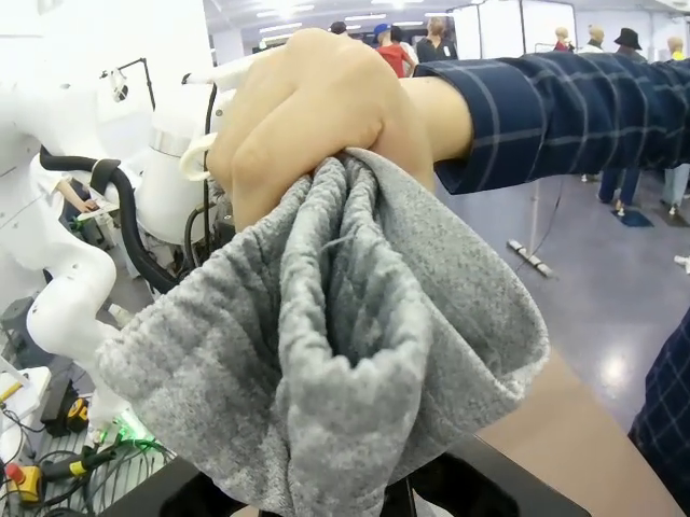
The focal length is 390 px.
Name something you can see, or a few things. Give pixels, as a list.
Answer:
- folded grey cloth (345,357)

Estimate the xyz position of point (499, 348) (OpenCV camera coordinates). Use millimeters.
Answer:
(35, 18, 83)

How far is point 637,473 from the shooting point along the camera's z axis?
0.37 m

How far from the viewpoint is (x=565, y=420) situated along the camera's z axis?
19.16 inches

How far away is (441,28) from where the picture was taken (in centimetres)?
367.7

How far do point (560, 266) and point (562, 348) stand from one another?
0.78m

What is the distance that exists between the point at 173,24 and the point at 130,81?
1.33 m

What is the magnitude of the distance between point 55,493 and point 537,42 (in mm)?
5804

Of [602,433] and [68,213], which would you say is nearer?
[602,433]

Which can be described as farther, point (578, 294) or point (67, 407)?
point (578, 294)

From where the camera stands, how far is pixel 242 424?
0.08 m

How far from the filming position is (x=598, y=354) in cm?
162.7

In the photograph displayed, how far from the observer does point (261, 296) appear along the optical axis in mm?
86

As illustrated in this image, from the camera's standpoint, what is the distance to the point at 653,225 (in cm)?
254.7

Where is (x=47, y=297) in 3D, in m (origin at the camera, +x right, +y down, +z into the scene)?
(-0.501, 0.050, 0.521)

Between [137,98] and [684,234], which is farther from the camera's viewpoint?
[684,234]

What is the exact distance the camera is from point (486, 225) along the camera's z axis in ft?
9.59

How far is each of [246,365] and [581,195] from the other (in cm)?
390.7
